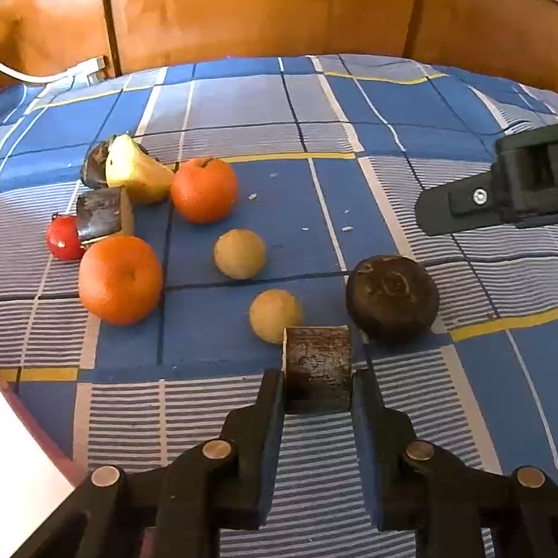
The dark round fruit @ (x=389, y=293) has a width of 4 centimetres.
